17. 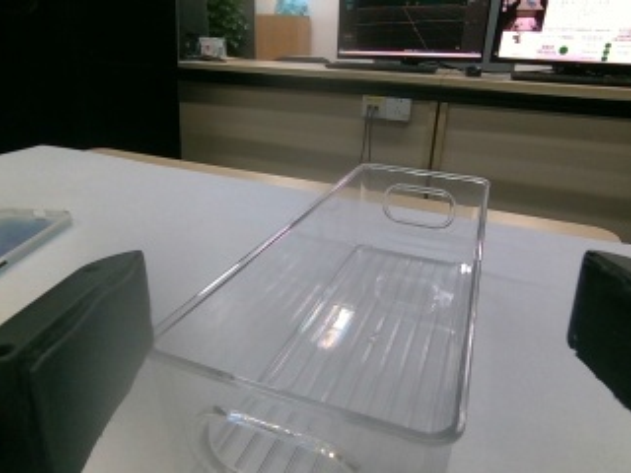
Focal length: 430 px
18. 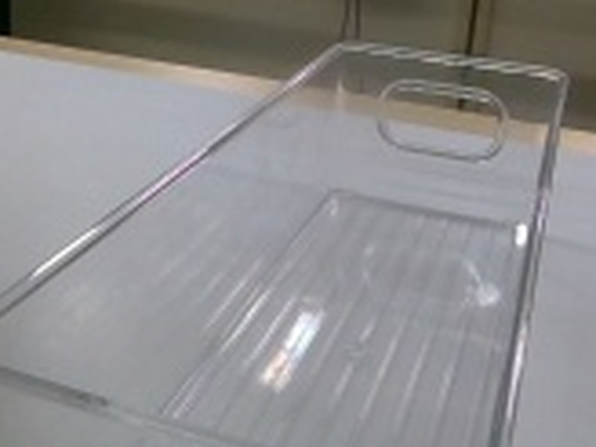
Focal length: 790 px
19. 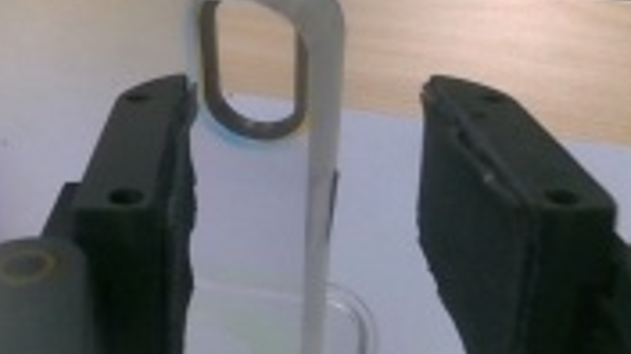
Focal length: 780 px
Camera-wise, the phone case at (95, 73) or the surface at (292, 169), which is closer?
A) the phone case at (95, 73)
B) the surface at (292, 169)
A) the phone case at (95, 73)
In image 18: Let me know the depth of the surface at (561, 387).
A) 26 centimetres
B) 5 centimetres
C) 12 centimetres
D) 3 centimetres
A) 26 centimetres
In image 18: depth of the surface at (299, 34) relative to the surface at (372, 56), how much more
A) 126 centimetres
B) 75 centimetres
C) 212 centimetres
A) 126 centimetres
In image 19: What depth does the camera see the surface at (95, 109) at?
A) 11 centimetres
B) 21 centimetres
A) 11 centimetres
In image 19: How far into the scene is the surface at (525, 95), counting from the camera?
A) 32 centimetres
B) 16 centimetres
A) 32 centimetres
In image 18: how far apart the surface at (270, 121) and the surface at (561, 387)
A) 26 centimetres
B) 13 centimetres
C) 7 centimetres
B) 13 centimetres
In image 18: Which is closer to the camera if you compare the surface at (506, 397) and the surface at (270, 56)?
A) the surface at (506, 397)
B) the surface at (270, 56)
A) the surface at (506, 397)
